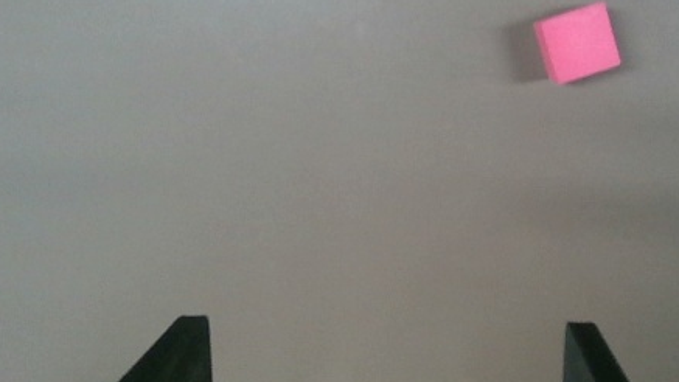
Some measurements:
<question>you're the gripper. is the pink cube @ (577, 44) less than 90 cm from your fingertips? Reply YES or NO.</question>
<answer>YES</answer>
